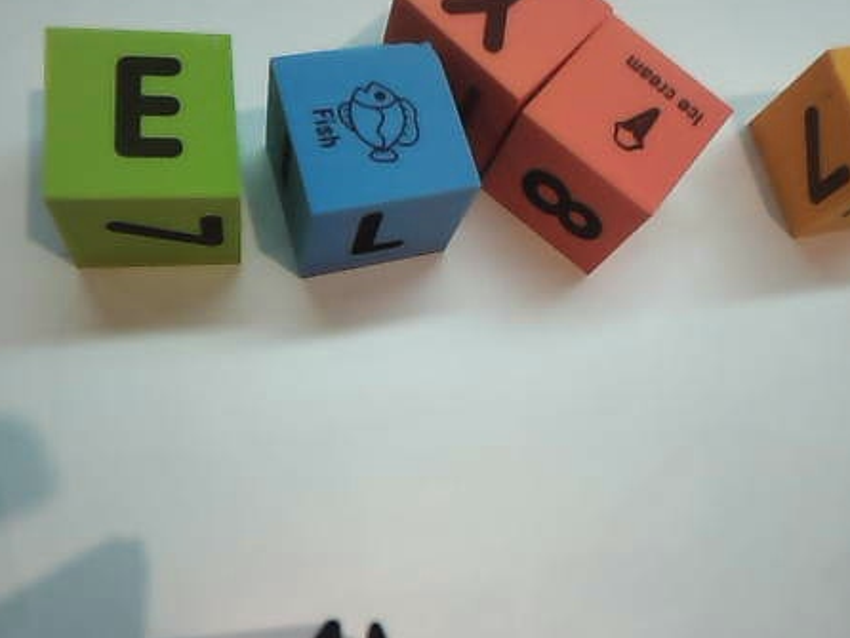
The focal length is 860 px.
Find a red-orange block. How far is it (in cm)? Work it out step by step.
Pixel: (620, 122)
Edge pixels: (534, 227), (671, 61)
Apparent size = √((671 − 534)² + (227 − 61)²) = 215 px
True size ≈ 6.9 cm
Depth = focal length × true size ÷ apparent size = 860 × 6.9 ÷ 215 = 27.6 cm
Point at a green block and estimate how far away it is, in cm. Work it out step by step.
Pixel: (141, 176)
Edge pixels: (142, 33), (142, 263)
Apparent size = 263 − 33 = 230 px
True size ≈ 6.7 cm
Depth = focal length × true size ÷ apparent size = 860 × 6.7 ÷ 230 = 25.1 cm
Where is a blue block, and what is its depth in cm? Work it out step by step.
Pixel: (366, 138)
Edge pixels: (350, 51), (392, 260)
Apparent size = √((392 − 350)² + (260 − 51)²) = 213 px
True size ≈ 6.6 cm
Depth = focal length × true size ÷ apparent size = 860 × 6.6 ÷ 213 = 26.6 cm
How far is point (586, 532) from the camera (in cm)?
27.3
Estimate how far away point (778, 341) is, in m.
0.310
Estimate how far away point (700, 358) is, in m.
0.301
